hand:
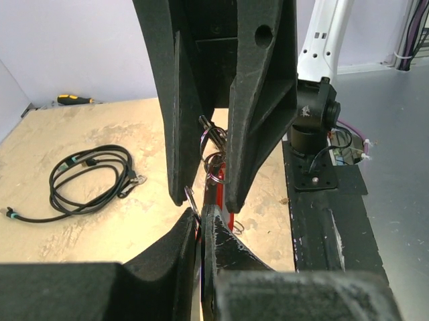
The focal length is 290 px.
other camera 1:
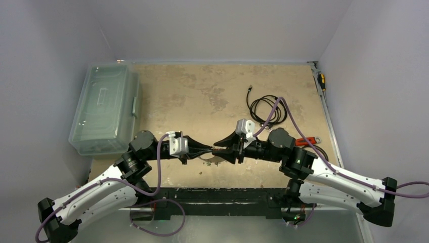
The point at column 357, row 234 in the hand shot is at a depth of 40.5 centimeters.
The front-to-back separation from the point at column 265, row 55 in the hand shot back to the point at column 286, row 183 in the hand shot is 37.8 centimeters.
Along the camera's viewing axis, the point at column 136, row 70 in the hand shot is 78.4 centimeters out.
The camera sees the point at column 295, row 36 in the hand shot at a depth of 14.2 centimeters.
